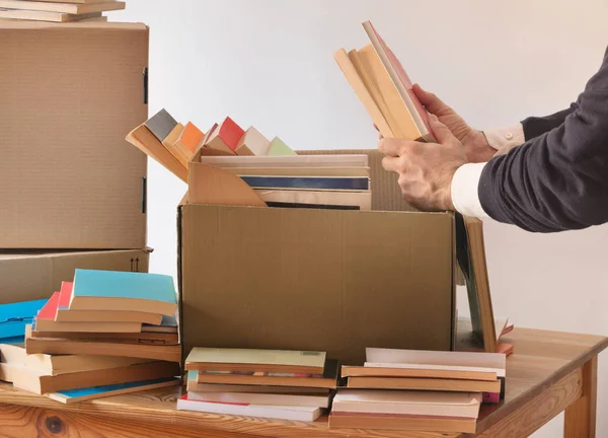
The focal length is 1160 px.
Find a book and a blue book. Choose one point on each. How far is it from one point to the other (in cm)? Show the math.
Book: pixel (287, 160), depth ≈ 160.1 cm
Blue book: pixel (111, 389), depth ≈ 155.2 cm
Offset in the image plane ≈ 38.6 cm
Depth offset = 160.1 - 155.2 = 4.9 cm
Distance = sqrt(offset in the image plane^2 + depth offset^2) = sqrt(38.6^2 + 4.9^2) = 38.9 cm
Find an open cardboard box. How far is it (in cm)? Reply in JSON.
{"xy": [313, 272], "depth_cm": 156.1}
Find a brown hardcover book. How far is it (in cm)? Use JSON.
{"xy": [414, 372], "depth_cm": 142.7}
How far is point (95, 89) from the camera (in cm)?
200.7
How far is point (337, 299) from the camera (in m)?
1.563
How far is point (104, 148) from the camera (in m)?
2.008
